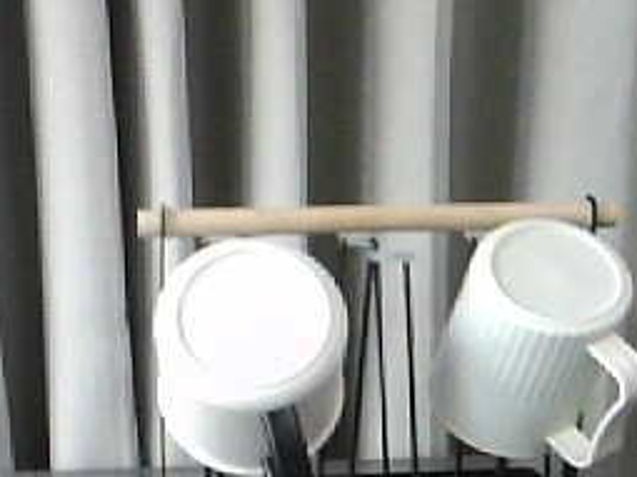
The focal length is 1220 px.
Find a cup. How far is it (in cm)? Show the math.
Location: (530, 340)
Edges: (510, 456), (593, 236)
Size in pixels = sqrt((593 - 510)^2 + (456 - 236)^2) = 235 px
True size ≈ 11.5 cm
Distance from the camera = focal length * true size / size in pixels = 1220 * 11.5 / 235 = 59.7 cm
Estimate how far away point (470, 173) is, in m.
0.804
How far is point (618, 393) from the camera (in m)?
0.566
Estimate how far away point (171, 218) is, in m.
0.612
